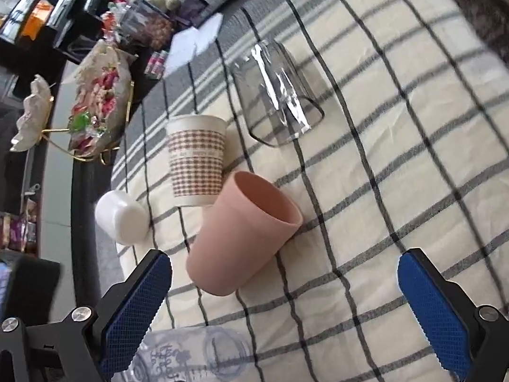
Which way in the image, up or down, should the robot move the white cup at (121, 217) to put it at the patterned paper cup at (197, 158)?
up

Does the white cup at (121, 217) need moving right or left to be centred horizontally in the frame?
right

